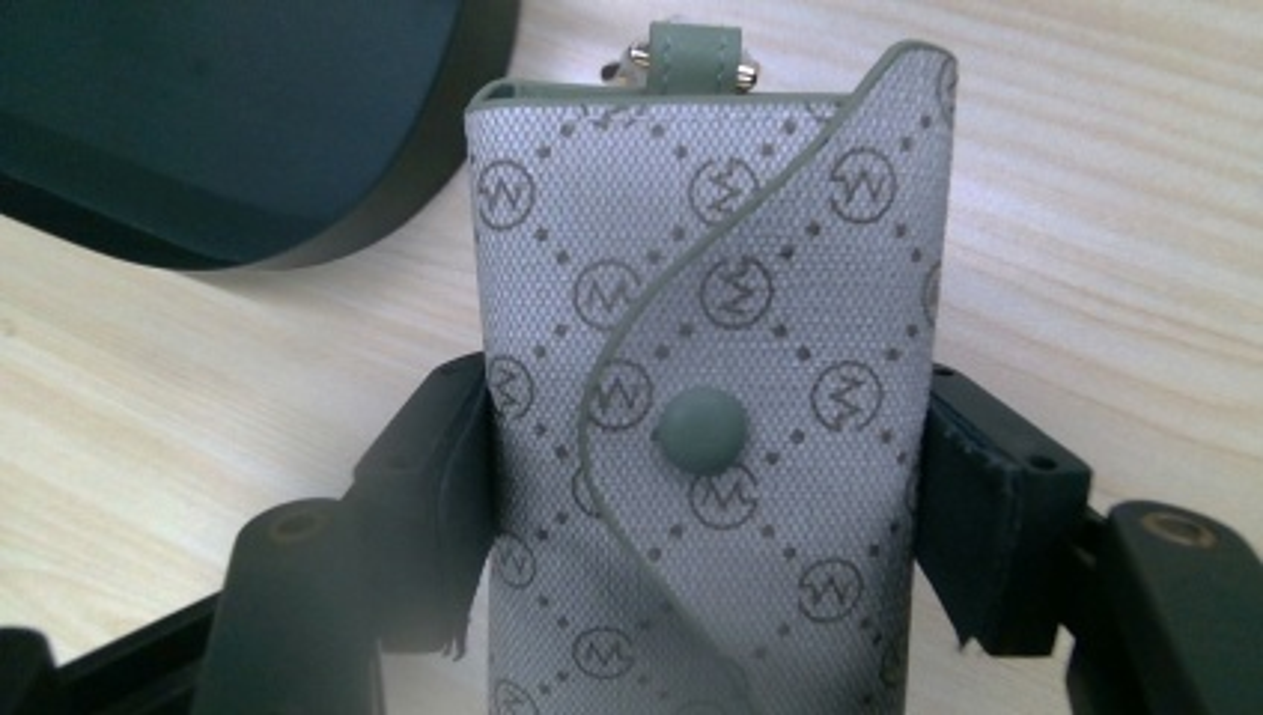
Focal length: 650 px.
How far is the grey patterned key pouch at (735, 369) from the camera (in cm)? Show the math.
Real size ~ 5.1 cm
Edges: (490, 369), (930, 369)
Size in pixels = 930 - 490 = 440 px
Depth = focal length * real size / size in pixels = 650 * 5.1 / 440 = 7.5 cm
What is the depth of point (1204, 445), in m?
0.151
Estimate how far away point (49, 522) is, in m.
0.207
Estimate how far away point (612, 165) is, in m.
0.069
